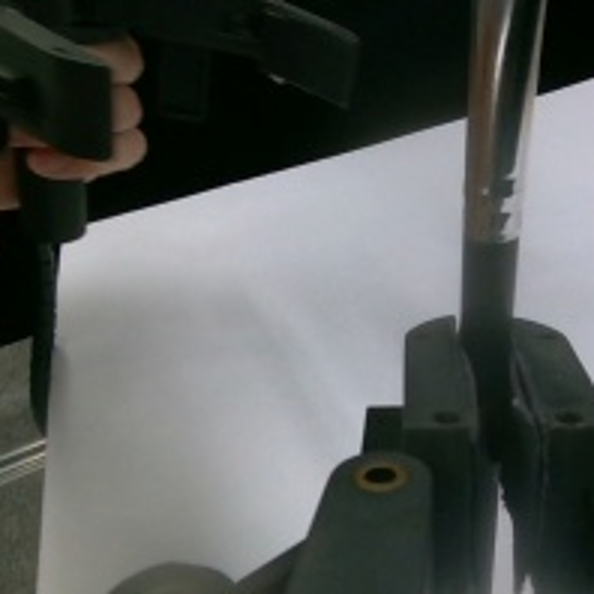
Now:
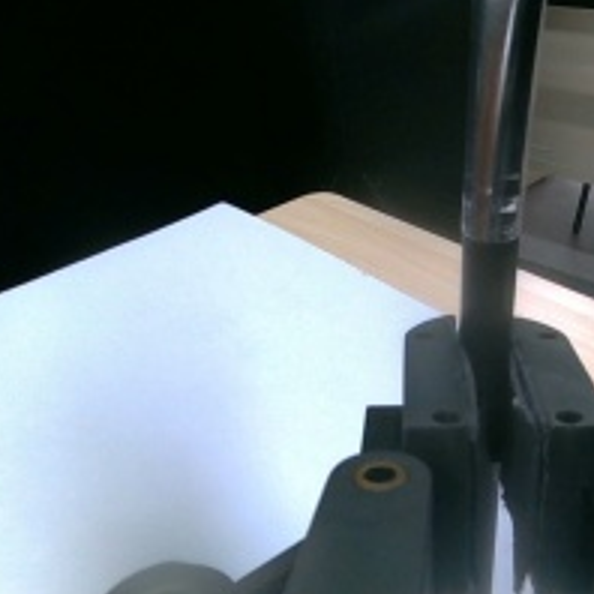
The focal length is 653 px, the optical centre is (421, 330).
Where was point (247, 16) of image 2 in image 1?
out of view
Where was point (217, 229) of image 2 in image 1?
out of view
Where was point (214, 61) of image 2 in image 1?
out of view
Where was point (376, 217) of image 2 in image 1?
out of view
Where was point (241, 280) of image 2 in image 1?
out of view
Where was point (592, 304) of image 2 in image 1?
out of view
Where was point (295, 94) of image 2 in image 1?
out of view
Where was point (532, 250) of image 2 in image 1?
out of view
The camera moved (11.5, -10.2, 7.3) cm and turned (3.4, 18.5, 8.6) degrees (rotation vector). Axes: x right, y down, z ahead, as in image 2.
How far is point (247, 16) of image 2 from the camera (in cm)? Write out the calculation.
Match in image 1: out of view, so can't triangulate
Estimated depth ≈ 85.2 cm
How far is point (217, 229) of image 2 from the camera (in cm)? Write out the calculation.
Match in image 1: out of view, so can't triangulate
Estimated depth ≈ 52.0 cm
